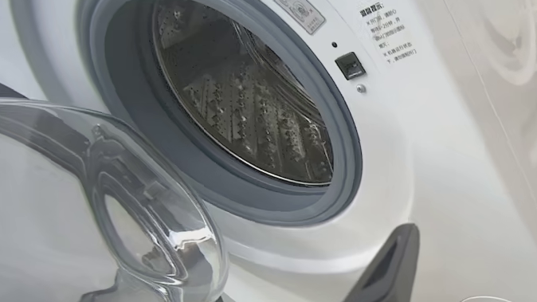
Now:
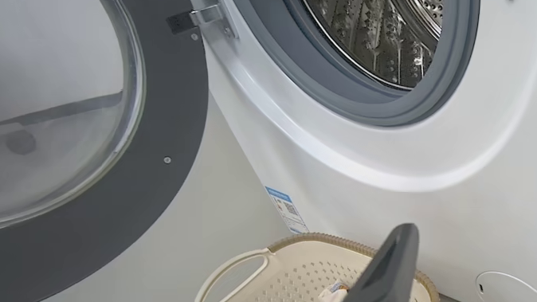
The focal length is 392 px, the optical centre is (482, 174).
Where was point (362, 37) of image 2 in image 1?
[290, 153]
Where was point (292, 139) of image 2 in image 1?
[258, 263]
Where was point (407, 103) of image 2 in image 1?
[332, 194]
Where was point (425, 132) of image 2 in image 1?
[356, 212]
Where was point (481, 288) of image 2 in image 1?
out of view
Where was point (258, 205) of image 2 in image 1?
out of view
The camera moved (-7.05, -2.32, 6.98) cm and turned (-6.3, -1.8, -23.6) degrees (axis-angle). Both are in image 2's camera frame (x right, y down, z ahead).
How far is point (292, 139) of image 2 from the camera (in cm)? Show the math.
Match in image 1: (258, 263)
Lens distortion: small
Corrected for the turn = (258, 263) rotated by (6.3, 1.8, 23.6) degrees = (267, 127)
Disparity in x = 267 - 292 = -25 px
Pixels from centre = 267 - 482 = -215 px
Depth = (focal length × move right - pixels from centre × move ahead) / disparity = (392 × (-7.05) - (-215) × 6.98) / (-25) = (-2763.6 - (-1500.7)) / (-25) = -1262.9 / (-25) = 50.5 cm
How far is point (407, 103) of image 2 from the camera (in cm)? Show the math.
Match in image 1: (332, 194)
Lens distortion: small
Corrected for the turn = (332, 194) rotated by (6.3, 1.8, 23.6) degrees = (358, 93)
Disparity in x = 358 - 407 = -49 px
Pixels from centre = 358 - 482 = -124 px
Depth = (focal length × move right - pixels from centre × move ahead) / disparity = (392 × (-7.05) - (-124) × 6.98) / (-49) = (-2763.6 - (-865.52)) / (-49) = -1898.08 / (-49) = 38.7 cm
